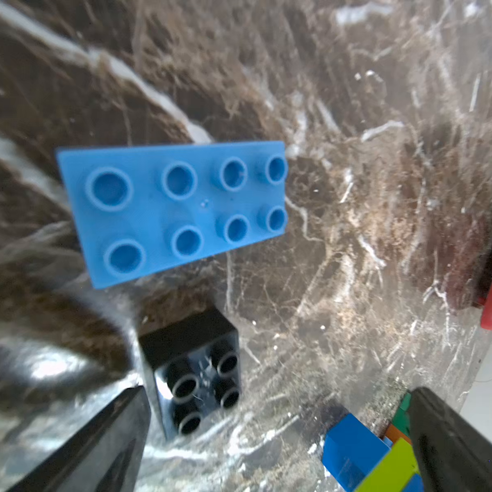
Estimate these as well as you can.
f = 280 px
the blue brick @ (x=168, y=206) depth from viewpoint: 75mm.
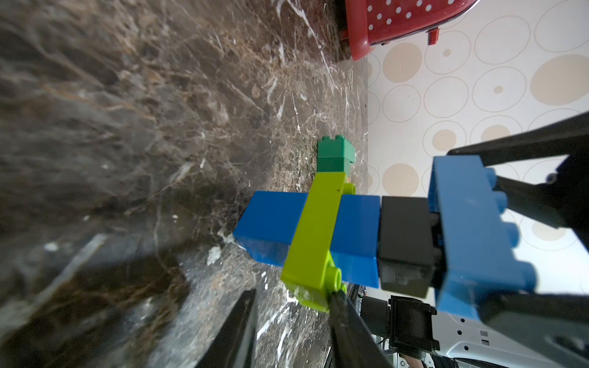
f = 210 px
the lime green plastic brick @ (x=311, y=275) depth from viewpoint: 87mm.
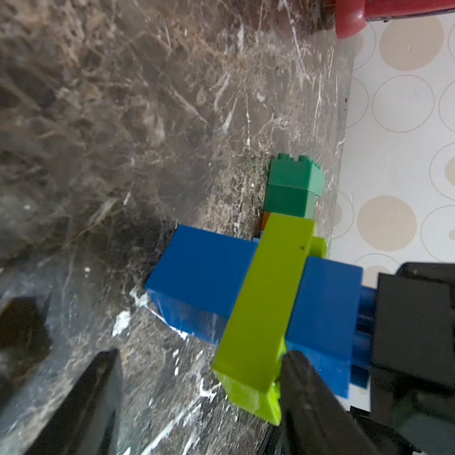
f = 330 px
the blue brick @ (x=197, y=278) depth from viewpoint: 130mm.
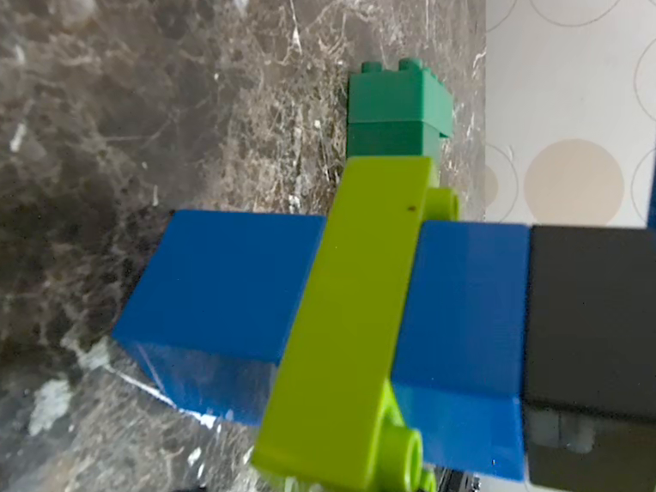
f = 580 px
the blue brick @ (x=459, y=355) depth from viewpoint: 90mm.
